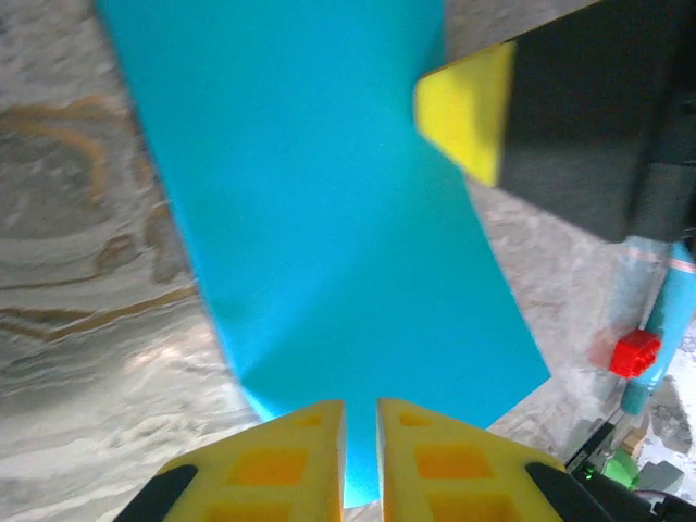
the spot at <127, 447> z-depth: 104 millimetres
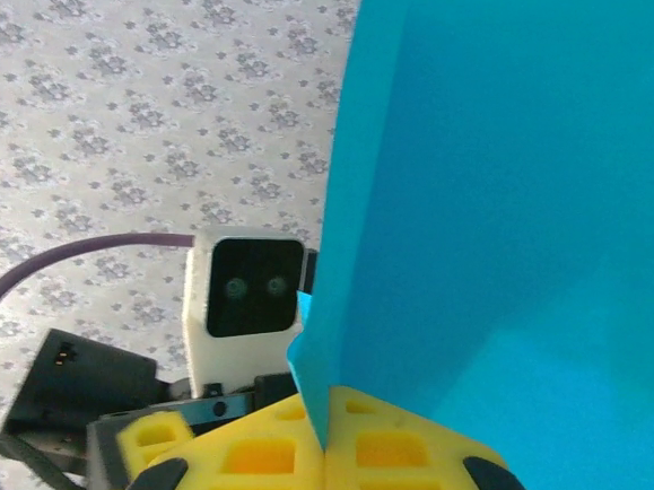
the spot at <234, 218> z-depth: 685 millimetres
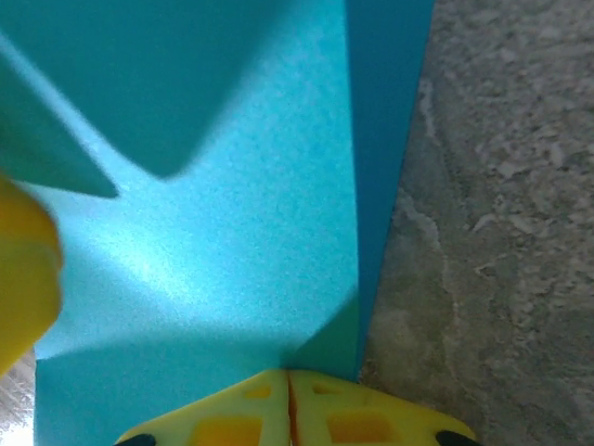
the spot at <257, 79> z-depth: 68 millimetres
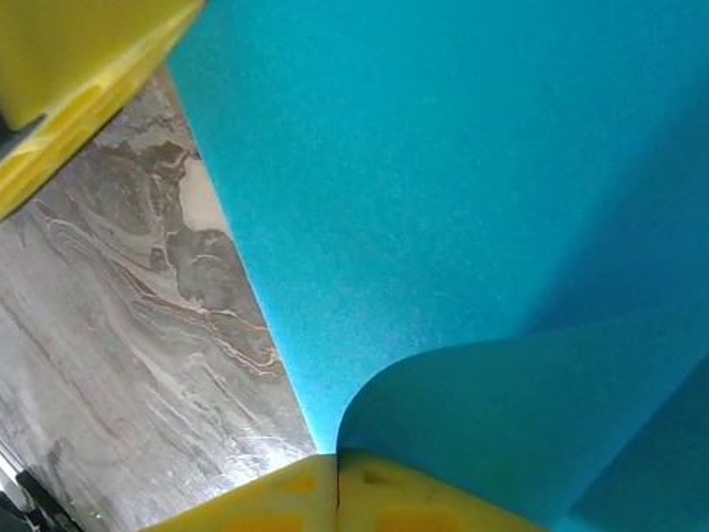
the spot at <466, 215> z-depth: 74 millimetres
